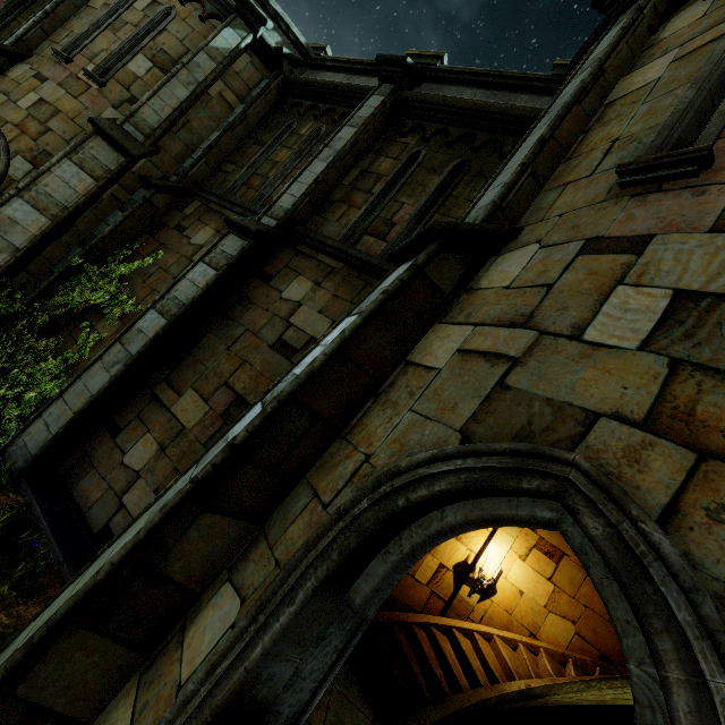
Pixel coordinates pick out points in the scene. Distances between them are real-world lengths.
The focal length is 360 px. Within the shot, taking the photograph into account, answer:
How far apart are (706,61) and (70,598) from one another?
20.2ft

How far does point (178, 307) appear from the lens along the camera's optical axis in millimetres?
5953

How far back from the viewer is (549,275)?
8.55ft

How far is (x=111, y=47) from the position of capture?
323 inches

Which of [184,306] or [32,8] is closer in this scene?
[184,306]

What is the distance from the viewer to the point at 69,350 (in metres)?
6.83

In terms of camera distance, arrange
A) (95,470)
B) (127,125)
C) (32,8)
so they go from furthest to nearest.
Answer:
(32,8) > (127,125) > (95,470)

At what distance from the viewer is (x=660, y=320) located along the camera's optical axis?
1.89m

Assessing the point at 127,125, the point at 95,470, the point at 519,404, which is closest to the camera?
the point at 519,404

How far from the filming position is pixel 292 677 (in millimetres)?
2102

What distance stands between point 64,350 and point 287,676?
24.7ft

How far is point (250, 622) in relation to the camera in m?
2.08

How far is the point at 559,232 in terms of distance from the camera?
2.93 metres

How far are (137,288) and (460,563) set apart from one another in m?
9.56

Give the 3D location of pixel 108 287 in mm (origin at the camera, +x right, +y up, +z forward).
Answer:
(-5171, 1532, 7371)

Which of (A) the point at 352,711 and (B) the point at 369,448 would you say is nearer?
(B) the point at 369,448

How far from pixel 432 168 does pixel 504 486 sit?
21.0 ft

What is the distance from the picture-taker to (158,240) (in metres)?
8.03

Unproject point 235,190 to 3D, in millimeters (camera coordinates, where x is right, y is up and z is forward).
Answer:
(-2873, 3869, 8172)

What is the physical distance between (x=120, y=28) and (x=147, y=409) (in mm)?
9014

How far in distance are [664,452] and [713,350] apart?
57 centimetres

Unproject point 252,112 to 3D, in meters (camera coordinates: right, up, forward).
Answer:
(-2.71, 6.13, 8.89)

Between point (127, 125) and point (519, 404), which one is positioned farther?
point (127, 125)
